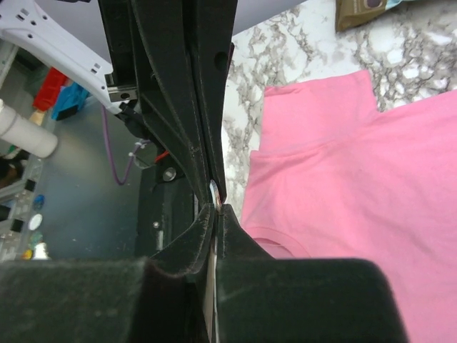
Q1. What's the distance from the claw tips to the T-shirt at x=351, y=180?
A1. roughly 30.5 centimeters

